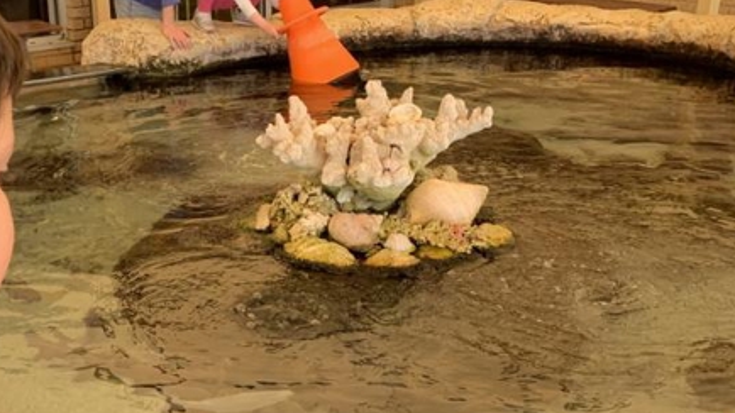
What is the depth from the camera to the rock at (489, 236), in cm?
425.4
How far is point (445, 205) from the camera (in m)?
4.29
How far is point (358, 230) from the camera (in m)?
4.27
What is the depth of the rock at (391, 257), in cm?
410.5
